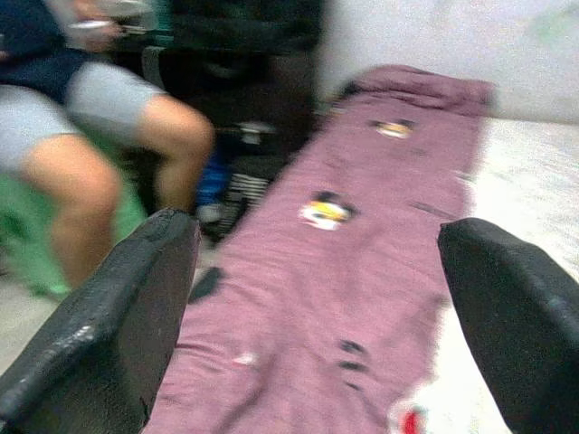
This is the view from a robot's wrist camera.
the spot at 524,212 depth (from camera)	75 cm
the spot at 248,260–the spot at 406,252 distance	28 cm
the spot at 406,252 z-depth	63 cm
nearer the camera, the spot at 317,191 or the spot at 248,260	the spot at 248,260
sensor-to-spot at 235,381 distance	39 cm
